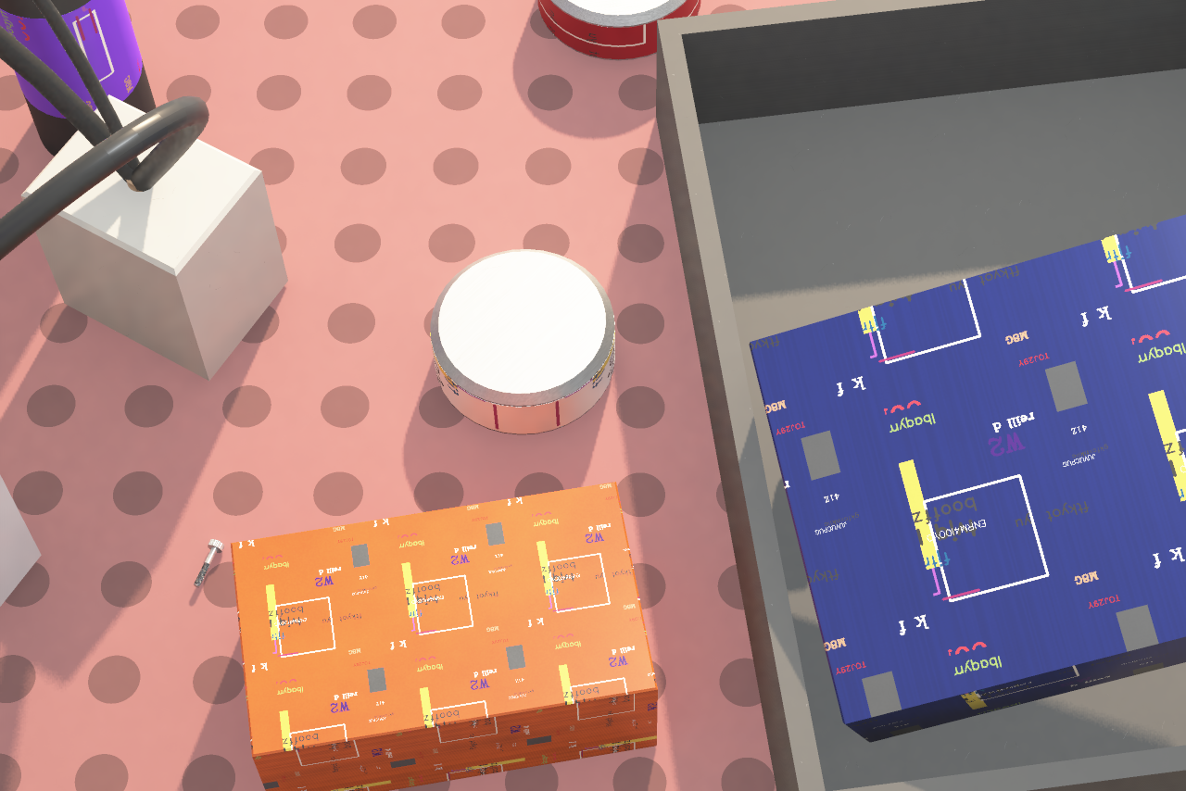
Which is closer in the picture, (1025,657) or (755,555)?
(1025,657)

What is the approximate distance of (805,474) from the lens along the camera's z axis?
3.030 ft

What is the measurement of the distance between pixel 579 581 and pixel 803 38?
30.7cm

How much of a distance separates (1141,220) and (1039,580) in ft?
0.930

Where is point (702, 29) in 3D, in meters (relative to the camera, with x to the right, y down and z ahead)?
(0.052, -0.174, 1.078)

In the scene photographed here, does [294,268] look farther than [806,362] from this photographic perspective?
Yes

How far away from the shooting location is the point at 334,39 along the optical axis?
117.4 centimetres

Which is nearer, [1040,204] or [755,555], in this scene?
[755,555]

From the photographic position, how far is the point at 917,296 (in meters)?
0.930

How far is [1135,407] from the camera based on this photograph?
895mm

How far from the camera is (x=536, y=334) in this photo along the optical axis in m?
1.041

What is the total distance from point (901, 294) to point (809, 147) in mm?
95

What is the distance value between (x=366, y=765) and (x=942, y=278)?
0.367 metres

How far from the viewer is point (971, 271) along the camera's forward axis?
3.583 feet

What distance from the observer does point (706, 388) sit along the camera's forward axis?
1.057 meters

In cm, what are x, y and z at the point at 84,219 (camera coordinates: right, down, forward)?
(-22.5, -7.8, 100.6)

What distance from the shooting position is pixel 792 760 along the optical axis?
89.6 centimetres
